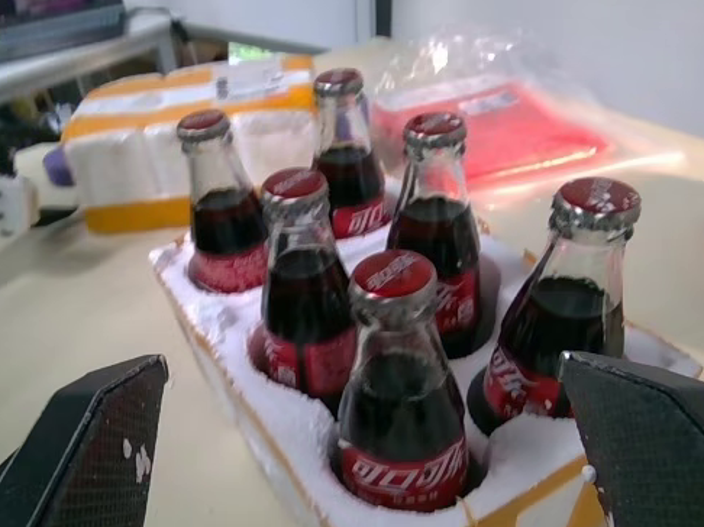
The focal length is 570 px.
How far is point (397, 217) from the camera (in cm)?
28.4
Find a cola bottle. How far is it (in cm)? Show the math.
Position in the image: (567, 307)
Opposite edges: (527, 412), (628, 186)
Size in the image = √((628 - 527)² + (412 - 186)²) = 248 px
True size ≈ 9.5 cm
Distance from the camera = focal length × true size / size in the image = 570 × 9.5 / 248 = 21.8 cm
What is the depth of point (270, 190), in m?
0.244
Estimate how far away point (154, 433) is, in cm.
9.2
